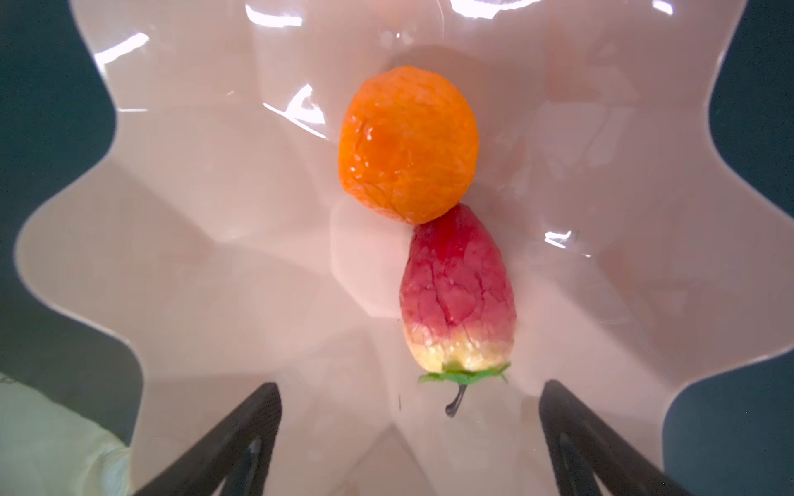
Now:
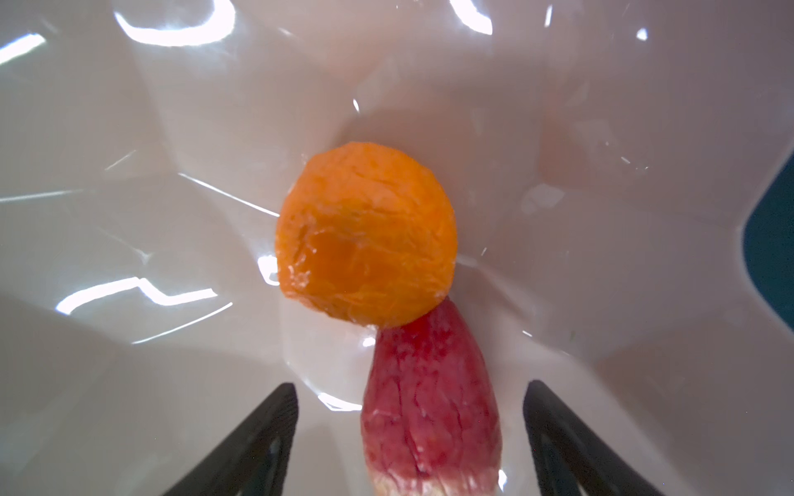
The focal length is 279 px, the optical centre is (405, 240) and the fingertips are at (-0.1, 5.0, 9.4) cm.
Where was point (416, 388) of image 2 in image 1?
[445, 265]
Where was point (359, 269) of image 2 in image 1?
[403, 157]
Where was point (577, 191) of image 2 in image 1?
[577, 101]
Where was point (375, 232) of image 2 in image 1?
[417, 123]
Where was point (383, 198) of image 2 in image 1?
[423, 96]
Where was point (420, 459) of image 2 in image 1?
[449, 313]
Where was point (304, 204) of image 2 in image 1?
[365, 100]
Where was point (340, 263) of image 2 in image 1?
[389, 152]
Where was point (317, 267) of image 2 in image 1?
[372, 155]
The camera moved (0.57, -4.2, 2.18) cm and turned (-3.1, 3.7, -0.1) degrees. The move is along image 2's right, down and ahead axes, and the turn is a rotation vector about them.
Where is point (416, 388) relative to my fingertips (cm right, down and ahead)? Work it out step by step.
Same point in image 1: (445, 265)
Lens distortion: small
With the camera's turn undone = (445, 265) rotated by (3.1, -3.7, 0.1) degrees = (427, 250)
Parallax in y = 250 - 388 = -138 px
Pixels from centre = 250 - 240 = 10 px
Depth = (focal length * move down - pixels from centre * move ahead) / parallax = (279 * (-4.2) - 10 * 2.18) / (-138) = (-1171.8 - 21.8) / (-138) = -1193.6 / (-138) = 8.6 cm
Right of the camera ~ 0.3 cm
Down from the camera ~ 4.3 cm
Offset = (right, down, depth) - fingertips = (0.3, 4.3, 8.6) - (-0.1, 5.0, 9.4) = (0.4, -0.7, -0.8) cm
Between the fingers? maybe
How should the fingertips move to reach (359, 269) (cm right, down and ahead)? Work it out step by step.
Same point in image 1: (403, 157)
Lens distortion: small
With the camera's turn undone = (403, 157) rotated by (3.1, -3.7, 0.1) degrees = (385, 140)
Parallax in y = 140 - 269 = -129 px
Pixels from centre = 140 - 240 = -100 px
Depth = (focal length * move down - pixels from centre * move ahead) / parallax = (279 * (-4.2) - (-100) * 2.18) / (-129) = (-1171.8 - (-218)) / (-129) = -953.8 / (-129) = 7.4 cm
Right of the camera = (x - centre x) * depth / focal length = (359 - 405) * 7.4 / 279 = -1.2 cm
Down from the camera = (y - centre y) * depth / focal length = (269 - 240) * 7.4 / 279 = 0.8 cm
Offset = (right, down, depth) - fingertips = (-1.2, 0.8, 7.4) - (-0.1, 5.0, 9.4) = (-1.1, -4.2, -2.0) cm
Between the fingers? no
